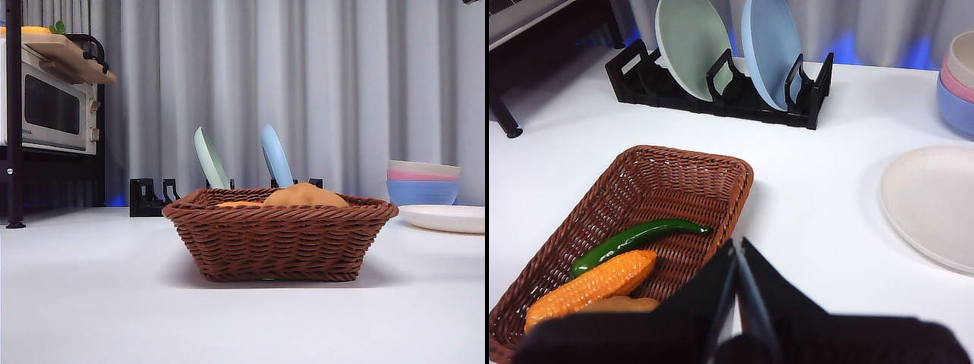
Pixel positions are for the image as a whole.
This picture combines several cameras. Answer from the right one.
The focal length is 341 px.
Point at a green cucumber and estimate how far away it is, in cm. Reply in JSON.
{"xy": [637, 239], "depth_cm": 39.8}
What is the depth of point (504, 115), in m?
0.61
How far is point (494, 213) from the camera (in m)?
0.50
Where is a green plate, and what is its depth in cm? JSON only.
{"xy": [687, 42], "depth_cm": 61.1}
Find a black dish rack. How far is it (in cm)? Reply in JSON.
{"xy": [717, 86], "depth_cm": 65.1}
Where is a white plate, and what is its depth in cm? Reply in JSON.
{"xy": [932, 200], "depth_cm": 44.1}
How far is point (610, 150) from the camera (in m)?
0.59
